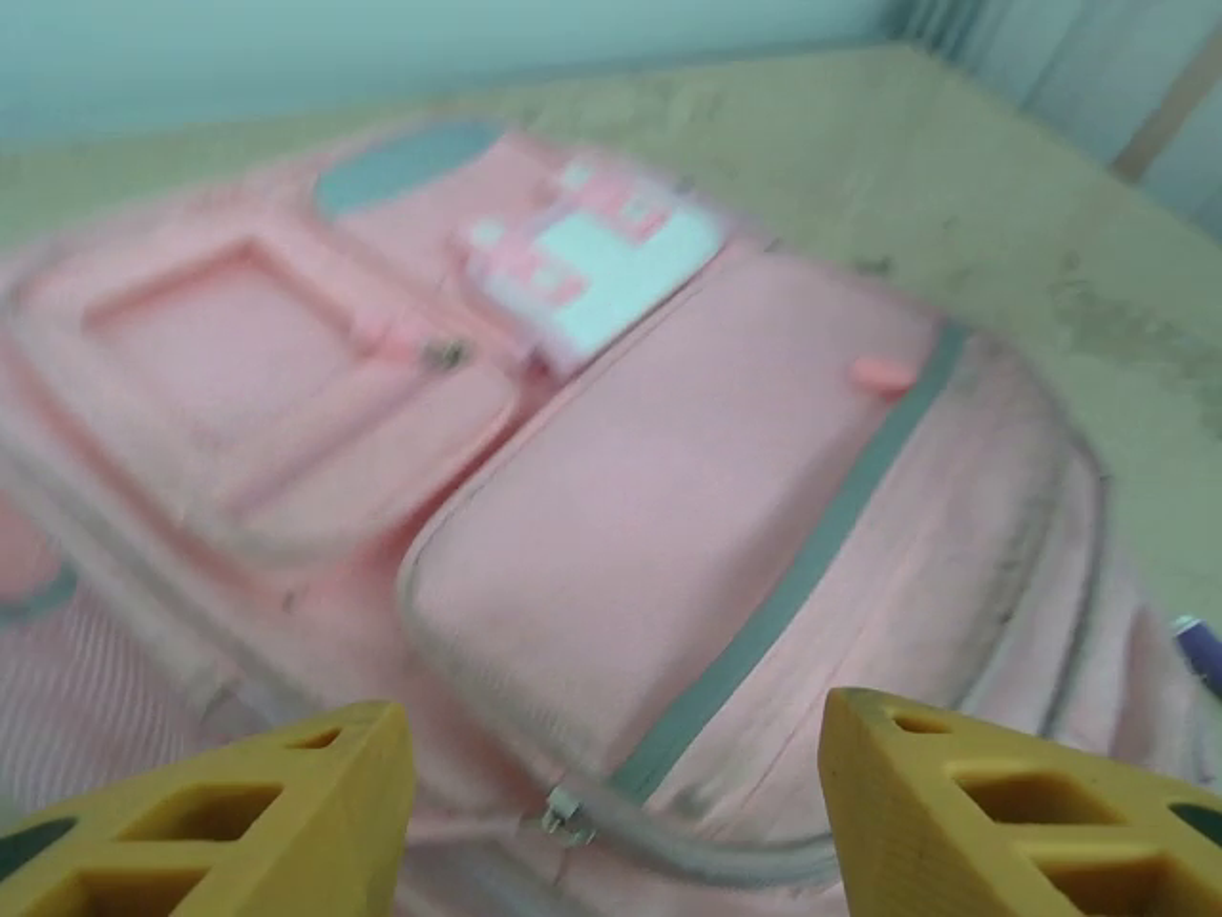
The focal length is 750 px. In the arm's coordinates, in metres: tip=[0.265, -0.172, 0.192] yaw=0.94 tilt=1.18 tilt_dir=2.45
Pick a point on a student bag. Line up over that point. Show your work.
Student bag: at (726, 516)
Spot straight below the gripper: (537, 899)
Gap right in the image ≈ 0.049 m
Gap up in the image ≈ 0.099 m
Image right, in the arm's axes = (cos(yaw), sin(yaw)) = (cos(0.94), sin(0.94)) = (0.590, 0.808)
Image up, in the arm's axes = (-sin(yaw), cos(yaw)) = (-0.808, 0.590)
Move = gap right × image right + gap up × image up = 0.049 × (0.590, 0.808) + 0.099 × (-0.808, 0.590) = (-0.051, 0.098) m
Goal = tip + move = (0.265, -0.172) + (-0.051, 0.098) = (0.214, -0.074) m
Length of the move = √((-0.051)² + 0.098²) = 0.110 m
Lined up to begin with (within 0.02 m)? 0.110 ≥ 0.02, so no
